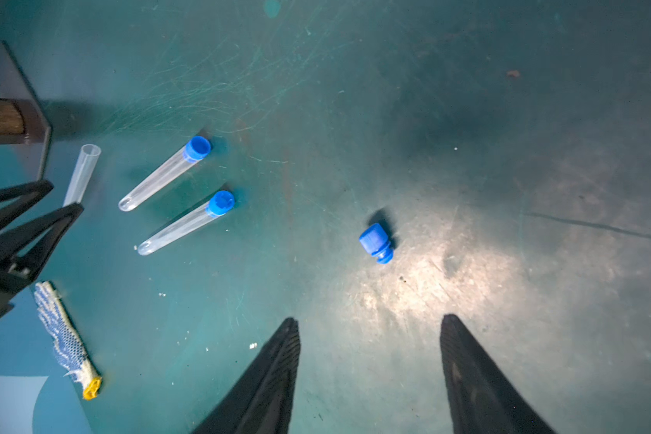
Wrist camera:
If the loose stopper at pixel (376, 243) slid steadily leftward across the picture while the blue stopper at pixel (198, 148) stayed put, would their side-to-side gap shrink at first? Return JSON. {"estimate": "yes"}
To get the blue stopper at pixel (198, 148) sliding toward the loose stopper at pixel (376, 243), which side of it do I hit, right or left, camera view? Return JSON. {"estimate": "left"}
